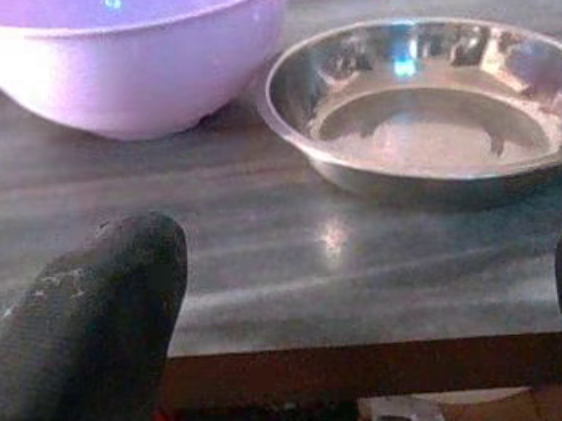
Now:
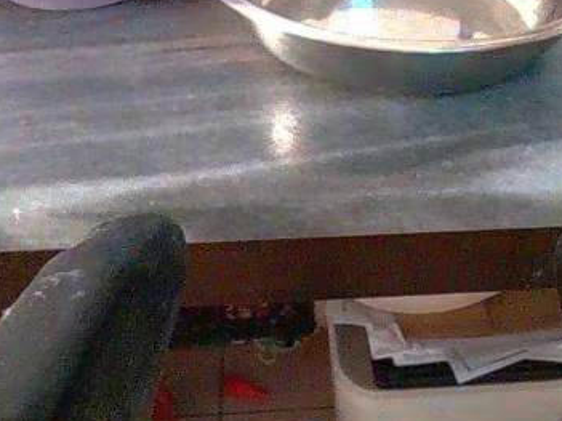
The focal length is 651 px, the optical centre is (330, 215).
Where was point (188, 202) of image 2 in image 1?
[255, 315]
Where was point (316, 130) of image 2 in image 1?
[365, 246]
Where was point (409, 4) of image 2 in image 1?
[443, 124]
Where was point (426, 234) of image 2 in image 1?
[469, 339]
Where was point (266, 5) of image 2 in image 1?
[315, 132]
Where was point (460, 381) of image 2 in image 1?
out of view
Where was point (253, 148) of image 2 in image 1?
[310, 264]
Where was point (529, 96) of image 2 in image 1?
[557, 208]
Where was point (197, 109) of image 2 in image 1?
[259, 228]
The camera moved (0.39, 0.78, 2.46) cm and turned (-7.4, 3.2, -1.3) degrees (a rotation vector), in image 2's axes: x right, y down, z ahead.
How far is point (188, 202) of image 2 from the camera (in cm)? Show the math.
In image 1: (255, 315)
Lens distortion: small
Without the rotation = (255, 315) rotated by (7.4, -3.2, 1.3) degrees = (218, 228)
Disparity in x = 218 - 188 = 30 px
Pixels from centre = 218 - 330 = -112 px
Depth = (focal length * move right - pixels from centre * move ahead) / disparity = (651 * 0.39 - (-112) * 2.46) / 30 = (253.89 - (-275.52)) / 30 = 529.41 / 30 = 17.6 cm
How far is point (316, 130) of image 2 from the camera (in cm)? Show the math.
In image 1: (365, 246)
Lens distortion: small
Without the rotation = (365, 246) rotated by (7.4, -3.2, 1.3) degrees = (329, 162)
Disparity in y = 162 - 130 = 32 px
Pixels from centre = 162 - 215 = -53 px
Depth = (focal length * move down - pixels from centre * move ahead) / disparity = (651 * 0.78 - (-53) * 2.46) / 32 = (507.78 - (-130.38)) / 32 = 638.16 / 32 = 19.9 cm
